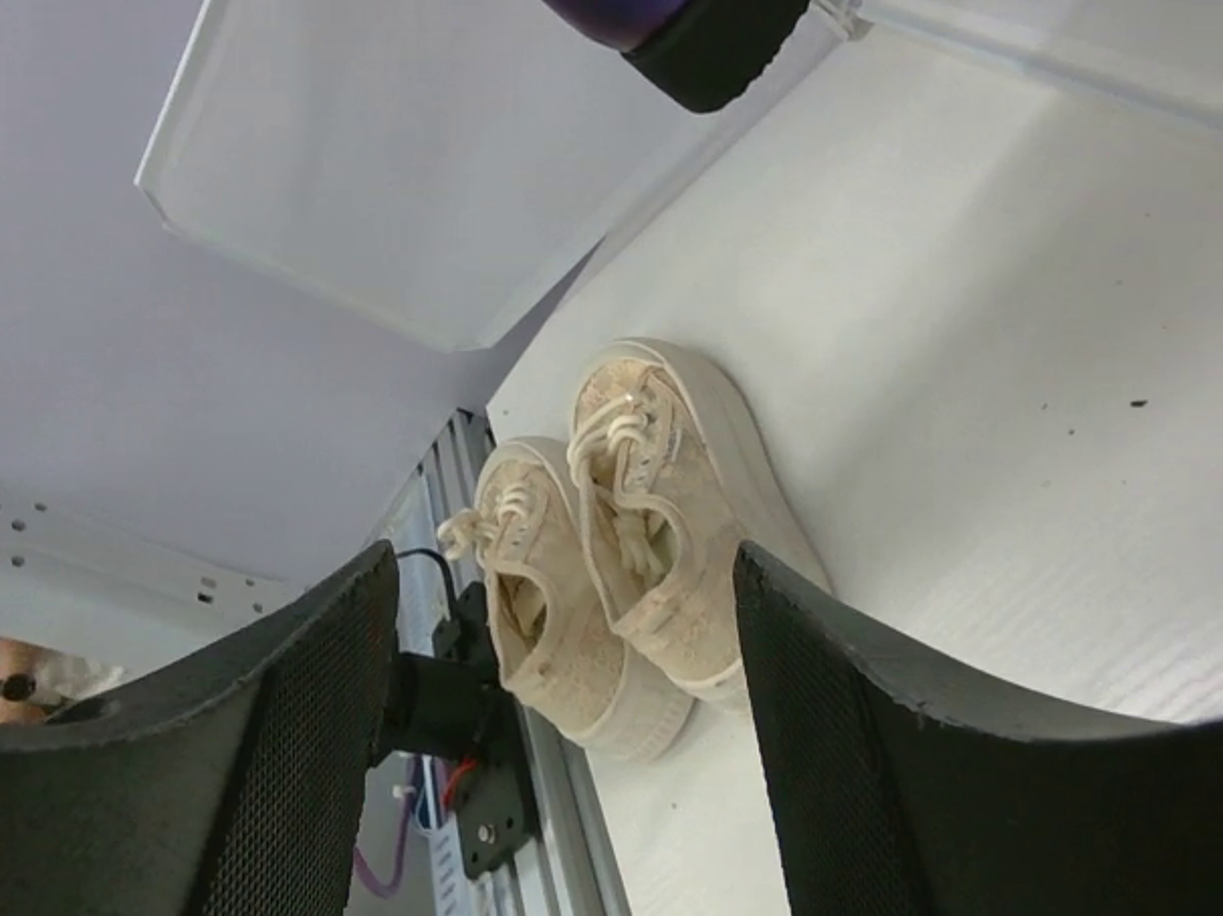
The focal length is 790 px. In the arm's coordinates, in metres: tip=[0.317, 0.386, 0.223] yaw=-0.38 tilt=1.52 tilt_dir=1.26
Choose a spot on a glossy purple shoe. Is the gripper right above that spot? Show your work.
Glossy purple shoe: pixel (701, 29)
Going straight down, the gripper lands at: (1060, 747)
Offset right in the image ≈ 0.033 m (measured in the arm's xy plane; from this camera angle, the point appears left of the landing spot)
Offset up in the image ≈ 0.191 m
Image right, in the arm's axes = (cos(yaw), sin(yaw)) = (cos(-0.38), sin(-0.38)) = (0.929, -0.371)
Image up, in the arm's axes = (-sin(yaw), cos(yaw)) = (0.371, 0.929)
Move = offset right × image right + offset up × image up = 0.033 × (0.929, -0.371) + 0.191 × (0.371, 0.929) = (0.102, 0.165) m
Goal = tip + move = (0.317, 0.386) + (0.102, 0.165) = (0.419, 0.551) m
Length of the move = √(0.102² + 0.165²) = 0.194 m
Lined up (within 0.02 m)? 0.194 ≥ 0.02, so no
